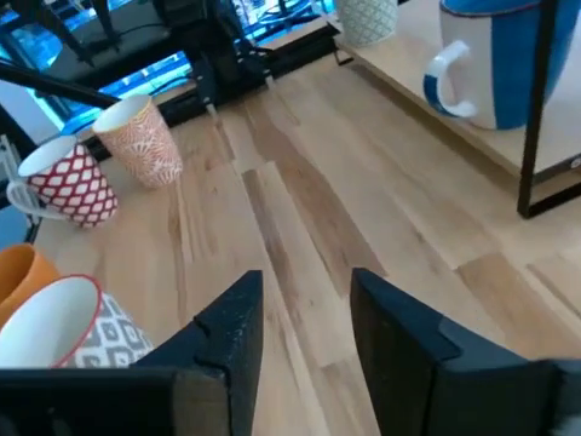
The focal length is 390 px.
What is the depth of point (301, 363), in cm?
29.3
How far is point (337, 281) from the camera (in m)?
0.333
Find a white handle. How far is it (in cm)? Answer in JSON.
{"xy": [17, 191], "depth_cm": 50.6}
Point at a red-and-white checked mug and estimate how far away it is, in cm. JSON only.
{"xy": [61, 173], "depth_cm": 46.3}
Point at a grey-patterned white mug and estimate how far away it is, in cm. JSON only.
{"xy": [68, 331], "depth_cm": 29.8}
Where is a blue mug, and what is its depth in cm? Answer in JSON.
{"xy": [485, 56], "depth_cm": 27.3}
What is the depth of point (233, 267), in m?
0.389
